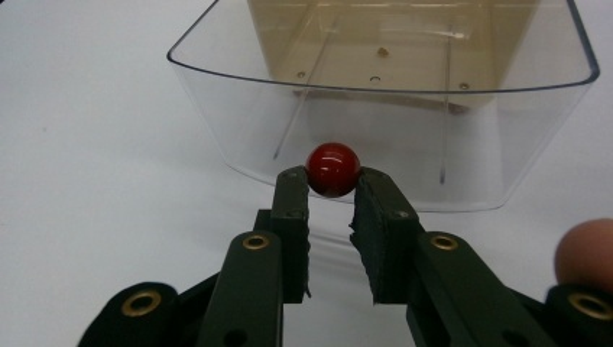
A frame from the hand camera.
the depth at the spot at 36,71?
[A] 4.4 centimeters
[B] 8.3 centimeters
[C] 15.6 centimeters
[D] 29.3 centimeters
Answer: [D]
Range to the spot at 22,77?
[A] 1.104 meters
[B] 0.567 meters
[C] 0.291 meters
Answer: [C]
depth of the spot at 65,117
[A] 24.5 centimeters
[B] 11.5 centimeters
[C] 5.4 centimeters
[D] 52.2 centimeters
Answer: [A]
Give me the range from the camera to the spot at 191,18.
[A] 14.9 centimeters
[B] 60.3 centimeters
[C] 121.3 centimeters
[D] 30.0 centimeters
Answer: [D]
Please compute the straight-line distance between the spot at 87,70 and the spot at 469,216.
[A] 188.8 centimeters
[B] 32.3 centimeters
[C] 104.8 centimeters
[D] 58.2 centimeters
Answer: [B]
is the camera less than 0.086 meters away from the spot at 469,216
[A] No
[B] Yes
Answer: [A]
